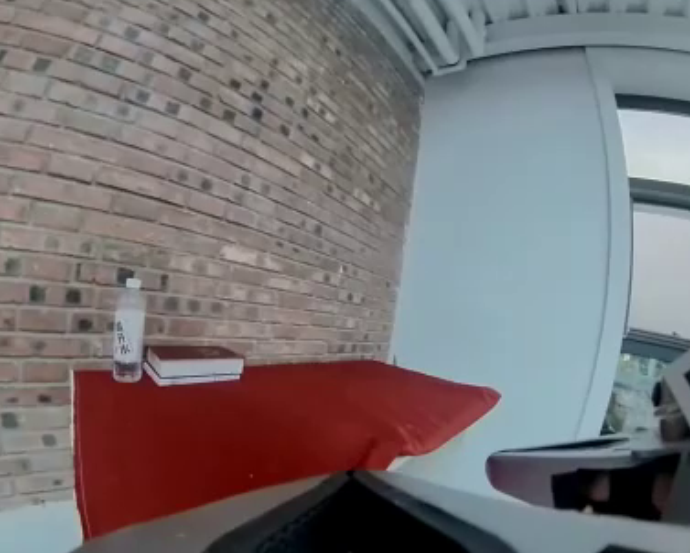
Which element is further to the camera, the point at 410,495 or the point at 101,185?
the point at 101,185

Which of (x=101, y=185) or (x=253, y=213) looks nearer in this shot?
(x=101, y=185)

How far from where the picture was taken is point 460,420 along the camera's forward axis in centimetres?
60.9

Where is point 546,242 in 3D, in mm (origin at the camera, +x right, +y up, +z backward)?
(961, 200, -1194)

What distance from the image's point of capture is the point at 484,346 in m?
1.26

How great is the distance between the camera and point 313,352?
43.76 inches

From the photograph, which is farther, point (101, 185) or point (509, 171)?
point (509, 171)

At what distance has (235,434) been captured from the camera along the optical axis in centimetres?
36.1

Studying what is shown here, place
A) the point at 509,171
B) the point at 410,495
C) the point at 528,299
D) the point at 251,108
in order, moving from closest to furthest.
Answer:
the point at 410,495 → the point at 251,108 → the point at 528,299 → the point at 509,171

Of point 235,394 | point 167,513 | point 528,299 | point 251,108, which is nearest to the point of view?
point 167,513

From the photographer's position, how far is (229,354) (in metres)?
0.70

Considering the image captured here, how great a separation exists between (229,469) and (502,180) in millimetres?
1668

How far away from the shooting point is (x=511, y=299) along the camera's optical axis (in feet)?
4.06

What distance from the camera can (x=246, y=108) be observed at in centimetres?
84.7

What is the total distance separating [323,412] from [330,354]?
0.68m

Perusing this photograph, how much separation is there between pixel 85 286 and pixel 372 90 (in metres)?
1.48

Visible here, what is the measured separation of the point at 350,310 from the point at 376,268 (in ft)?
0.92

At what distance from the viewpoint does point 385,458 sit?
0.34 metres

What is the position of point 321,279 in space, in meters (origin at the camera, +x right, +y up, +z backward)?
(-0.096, -0.010, -1.134)

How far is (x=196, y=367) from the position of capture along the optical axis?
587 millimetres

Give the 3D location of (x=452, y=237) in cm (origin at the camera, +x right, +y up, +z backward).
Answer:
(58.7, 22.8, -149.3)

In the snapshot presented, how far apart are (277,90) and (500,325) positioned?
1369 millimetres

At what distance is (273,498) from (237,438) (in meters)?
0.35
